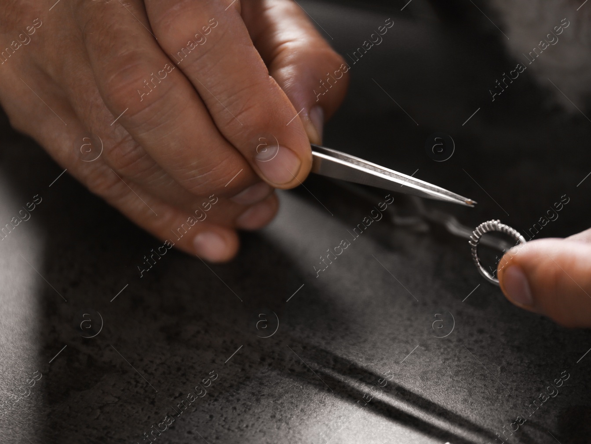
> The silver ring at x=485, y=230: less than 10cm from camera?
no
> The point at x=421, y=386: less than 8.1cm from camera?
no
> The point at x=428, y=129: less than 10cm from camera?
no
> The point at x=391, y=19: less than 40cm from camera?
yes
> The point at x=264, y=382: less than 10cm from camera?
no
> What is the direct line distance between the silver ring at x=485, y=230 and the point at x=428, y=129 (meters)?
A straight line from the silver ring at x=485, y=230 to the point at x=428, y=129 would be 0.071m long.
